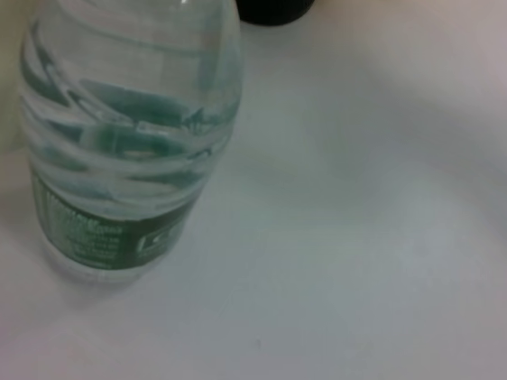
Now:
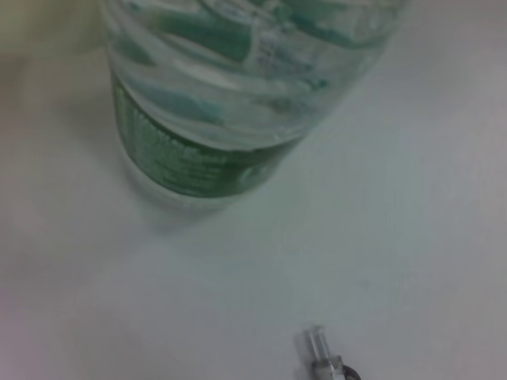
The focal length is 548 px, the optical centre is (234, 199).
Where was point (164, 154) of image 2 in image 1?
[73, 229]
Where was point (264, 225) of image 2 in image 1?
[169, 295]
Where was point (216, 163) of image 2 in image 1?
[115, 234]
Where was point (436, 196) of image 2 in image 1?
[314, 266]
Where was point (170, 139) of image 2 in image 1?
[76, 214]
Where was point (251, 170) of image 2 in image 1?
[145, 239]
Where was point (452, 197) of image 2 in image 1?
[327, 266]
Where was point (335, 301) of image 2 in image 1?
[232, 359]
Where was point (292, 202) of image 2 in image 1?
[193, 275]
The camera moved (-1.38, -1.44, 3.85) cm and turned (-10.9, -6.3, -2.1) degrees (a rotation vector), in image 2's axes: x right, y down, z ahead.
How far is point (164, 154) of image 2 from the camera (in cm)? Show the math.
Match in image 1: (73, 229)
Lens distortion: small
Without the rotation = (73, 229) rotated by (10.9, 6.3, 2.1) degrees = (137, 120)
Parallax in y = 120 − 154 = -34 px
Pixels from centre = 120 − 199 = -79 px
Depth = (focal length × move down − pixels from centre × move ahead) ÷ parallax = (548 × (-1.44) − (-79) × 3.85) ÷ (-34) = (-789.12 − (-304.15)) ÷ (-34) = -484.97 ÷ (-34) = 14.3 cm
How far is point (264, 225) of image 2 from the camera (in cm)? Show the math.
Match in image 1: (169, 295)
Lens distortion: small
Without the rotation = (169, 295) rotated by (10.9, 6.3, 2.1) degrees = (229, 188)
Parallax in y = 188 − 225 = -37 px
Pixels from centre = 188 − 199 = -11 px
Depth = (focal length × move down − pixels from centre × move ahead) ÷ parallax = (548 × (-1.44) − (-11) × 3.85) ÷ (-37) = (-789.12 − (-42.35)) ÷ (-37) = -746.77 ÷ (-37) = 20.2 cm
